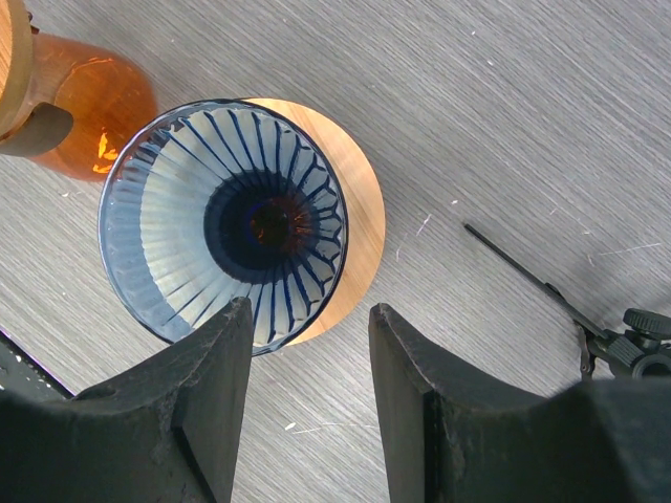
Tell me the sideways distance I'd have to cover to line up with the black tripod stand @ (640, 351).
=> Right 17 cm
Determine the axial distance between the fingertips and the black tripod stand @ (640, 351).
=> ~3 cm
